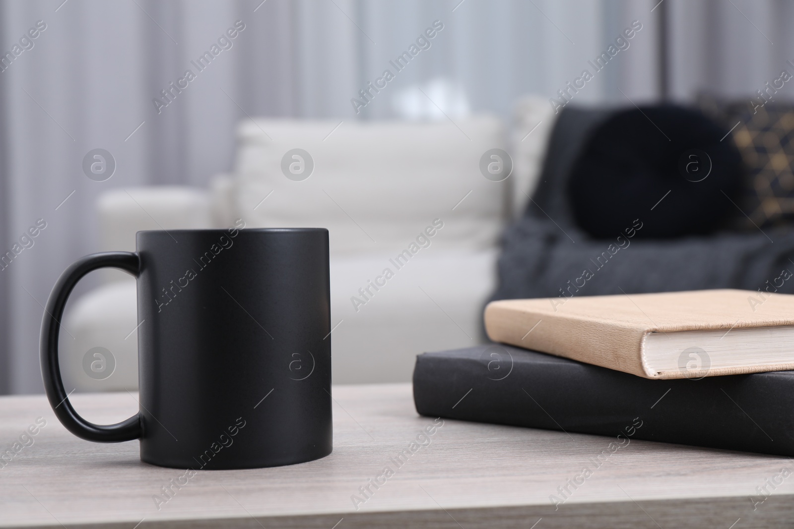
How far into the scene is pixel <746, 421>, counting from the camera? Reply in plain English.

About 46.3 centimeters.

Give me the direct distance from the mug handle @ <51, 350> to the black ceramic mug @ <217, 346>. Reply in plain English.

About 7.0 centimeters apart.

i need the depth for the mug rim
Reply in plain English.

Its depth is about 45.8 centimeters.

